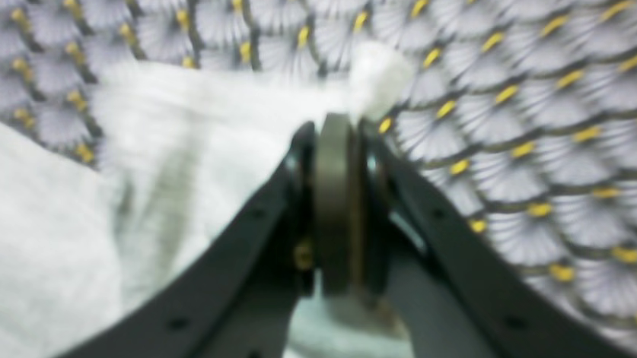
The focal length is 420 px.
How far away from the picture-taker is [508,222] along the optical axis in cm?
15.5

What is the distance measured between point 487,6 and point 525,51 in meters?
0.025

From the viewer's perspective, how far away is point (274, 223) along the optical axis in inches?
3.22

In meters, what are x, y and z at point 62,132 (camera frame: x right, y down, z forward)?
(-0.112, -0.020, 0.192)

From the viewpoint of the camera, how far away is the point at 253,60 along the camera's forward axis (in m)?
0.182

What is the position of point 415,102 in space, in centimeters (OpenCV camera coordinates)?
(4.0, -3.1, 16.8)

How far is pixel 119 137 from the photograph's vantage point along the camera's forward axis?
187 millimetres

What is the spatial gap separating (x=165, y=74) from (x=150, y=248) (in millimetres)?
75

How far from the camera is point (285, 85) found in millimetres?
178

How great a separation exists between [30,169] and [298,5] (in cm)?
13.7

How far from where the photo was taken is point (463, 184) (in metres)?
0.160

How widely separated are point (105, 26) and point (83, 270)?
0.109 metres

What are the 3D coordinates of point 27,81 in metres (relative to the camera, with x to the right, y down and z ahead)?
(-0.132, -0.044, 0.200)

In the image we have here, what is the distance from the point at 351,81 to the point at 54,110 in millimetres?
133

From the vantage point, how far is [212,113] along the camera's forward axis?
181 millimetres

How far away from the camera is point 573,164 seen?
0.507 ft

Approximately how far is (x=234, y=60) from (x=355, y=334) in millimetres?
124

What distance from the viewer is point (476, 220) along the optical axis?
157 mm
